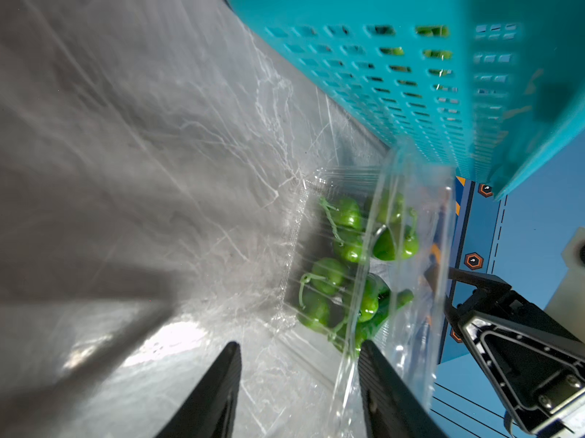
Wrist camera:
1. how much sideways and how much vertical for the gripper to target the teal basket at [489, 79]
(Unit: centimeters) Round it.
That's 6 cm right and 9 cm up.
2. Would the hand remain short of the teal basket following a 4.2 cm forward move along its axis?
No
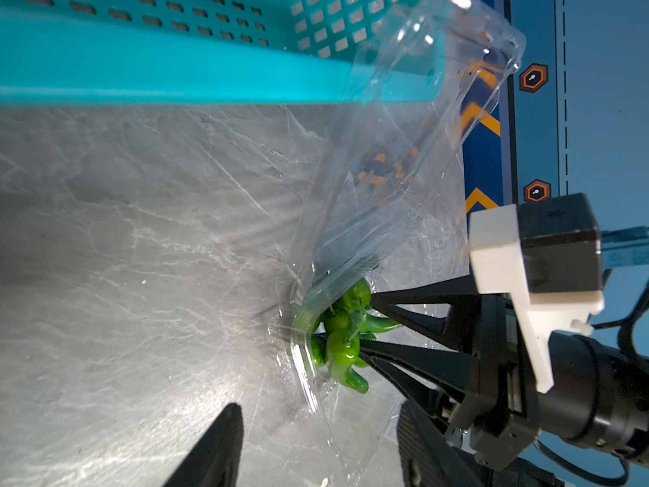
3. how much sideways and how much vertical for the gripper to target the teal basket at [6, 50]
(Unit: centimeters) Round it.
That's 6 cm left and 10 cm up.
